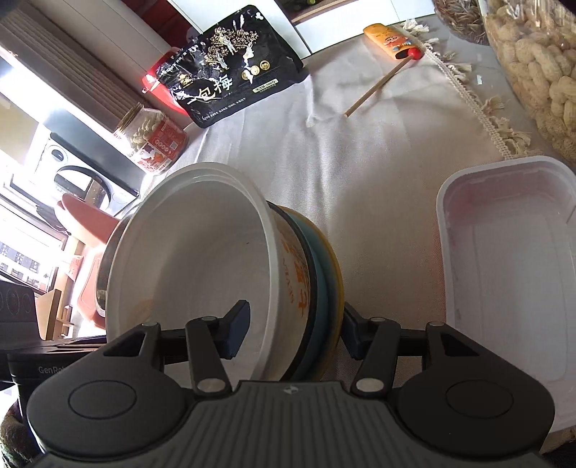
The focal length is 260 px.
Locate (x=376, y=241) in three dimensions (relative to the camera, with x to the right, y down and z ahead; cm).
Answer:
(6.9, -0.1, 20.9)

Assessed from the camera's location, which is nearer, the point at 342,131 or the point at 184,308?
the point at 184,308

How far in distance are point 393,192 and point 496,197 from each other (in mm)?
91

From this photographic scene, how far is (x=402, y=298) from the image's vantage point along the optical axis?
0.179m

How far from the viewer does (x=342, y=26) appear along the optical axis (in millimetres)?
1109

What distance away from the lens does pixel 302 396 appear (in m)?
0.052

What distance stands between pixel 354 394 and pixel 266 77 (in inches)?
17.54

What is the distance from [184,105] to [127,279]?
0.430 meters

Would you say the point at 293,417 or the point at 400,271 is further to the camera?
the point at 400,271

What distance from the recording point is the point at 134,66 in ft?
3.561

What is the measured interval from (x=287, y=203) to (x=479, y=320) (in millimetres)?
211

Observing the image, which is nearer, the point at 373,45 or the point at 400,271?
the point at 400,271

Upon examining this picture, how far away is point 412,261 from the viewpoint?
0.612ft

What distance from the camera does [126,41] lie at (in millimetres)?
945

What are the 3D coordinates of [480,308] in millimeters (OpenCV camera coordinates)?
(128, 44, 145)

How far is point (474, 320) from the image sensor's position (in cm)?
14.4

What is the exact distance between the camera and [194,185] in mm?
151

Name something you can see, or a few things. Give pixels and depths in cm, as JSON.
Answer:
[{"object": "white rectangular tray", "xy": [511, 266], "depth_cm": 14.2}]
